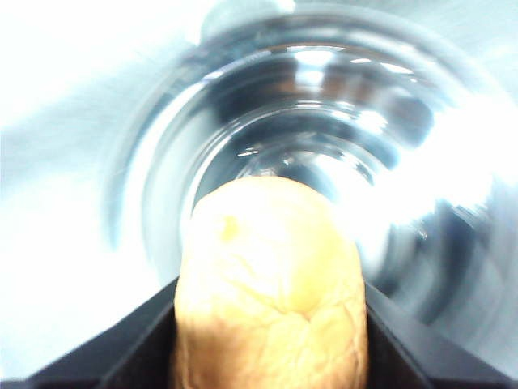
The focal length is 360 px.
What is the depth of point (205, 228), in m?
0.092
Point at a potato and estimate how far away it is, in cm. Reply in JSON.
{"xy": [272, 283], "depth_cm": 8.2}
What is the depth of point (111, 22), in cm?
39.7
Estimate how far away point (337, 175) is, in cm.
31.1
